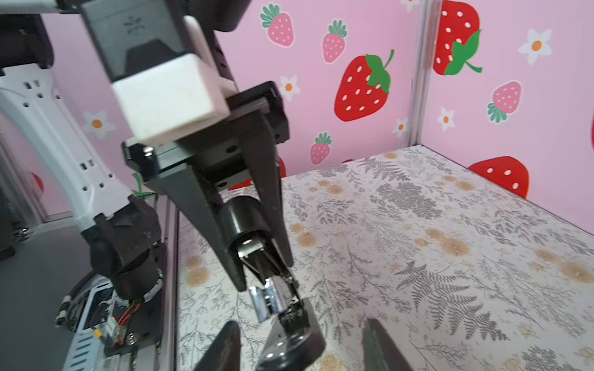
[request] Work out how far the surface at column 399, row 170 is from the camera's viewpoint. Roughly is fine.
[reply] Approx. 76 cm.
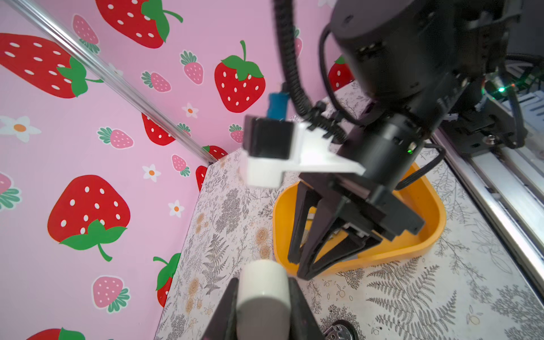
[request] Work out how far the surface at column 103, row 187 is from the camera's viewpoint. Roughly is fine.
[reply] Approx. 55 cm.
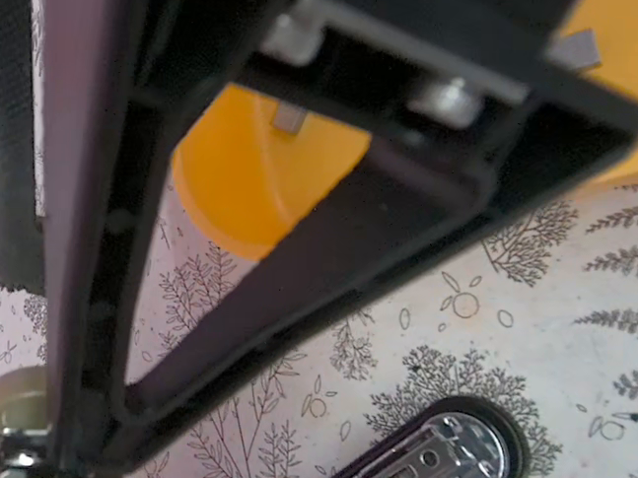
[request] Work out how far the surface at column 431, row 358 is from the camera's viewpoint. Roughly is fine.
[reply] Approx. 31 cm.
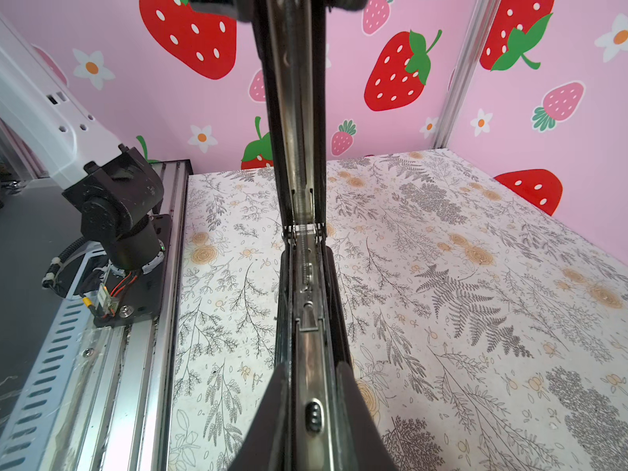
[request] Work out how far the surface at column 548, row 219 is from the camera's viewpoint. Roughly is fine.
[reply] Approx. 53 cm.
